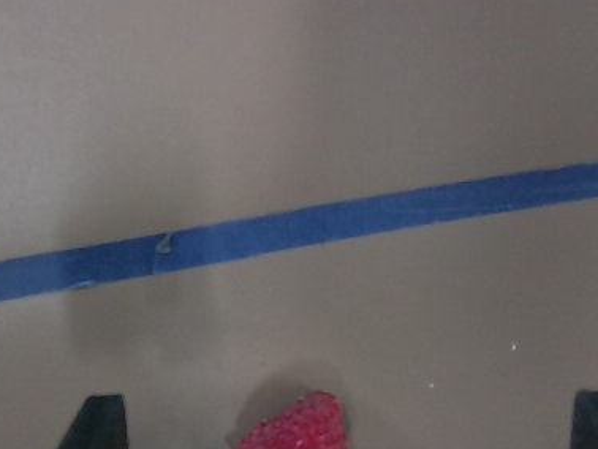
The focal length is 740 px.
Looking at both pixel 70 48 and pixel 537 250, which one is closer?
pixel 70 48

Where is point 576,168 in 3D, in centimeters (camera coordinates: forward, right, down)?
(19.3, 7.2, -1.5)

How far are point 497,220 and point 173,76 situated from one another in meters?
0.090

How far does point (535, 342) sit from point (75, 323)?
122 millimetres

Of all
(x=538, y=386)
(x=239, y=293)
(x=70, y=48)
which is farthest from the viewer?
(x=538, y=386)

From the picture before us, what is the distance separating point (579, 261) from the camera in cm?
20.0

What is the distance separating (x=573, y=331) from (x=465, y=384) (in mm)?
34

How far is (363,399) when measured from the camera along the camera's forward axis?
0.645ft

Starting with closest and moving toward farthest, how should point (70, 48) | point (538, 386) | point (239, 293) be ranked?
point (70, 48) → point (239, 293) → point (538, 386)

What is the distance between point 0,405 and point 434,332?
110mm

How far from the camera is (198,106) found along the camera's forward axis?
0.559 feet

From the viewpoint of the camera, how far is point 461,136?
185 millimetres

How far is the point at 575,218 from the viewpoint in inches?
7.74

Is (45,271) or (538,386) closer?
(45,271)

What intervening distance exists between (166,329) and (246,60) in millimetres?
68

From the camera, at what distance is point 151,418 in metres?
0.186

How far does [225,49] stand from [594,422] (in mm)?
109

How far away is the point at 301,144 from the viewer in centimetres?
17.7

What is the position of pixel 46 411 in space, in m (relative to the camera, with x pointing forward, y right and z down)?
(0.180, -0.062, 0.046)

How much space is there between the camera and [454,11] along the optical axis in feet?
0.581

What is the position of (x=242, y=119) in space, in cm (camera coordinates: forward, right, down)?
(17.3, -1.3, -2.5)

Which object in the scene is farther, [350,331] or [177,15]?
[350,331]

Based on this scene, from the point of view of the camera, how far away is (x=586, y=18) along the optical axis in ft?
0.604
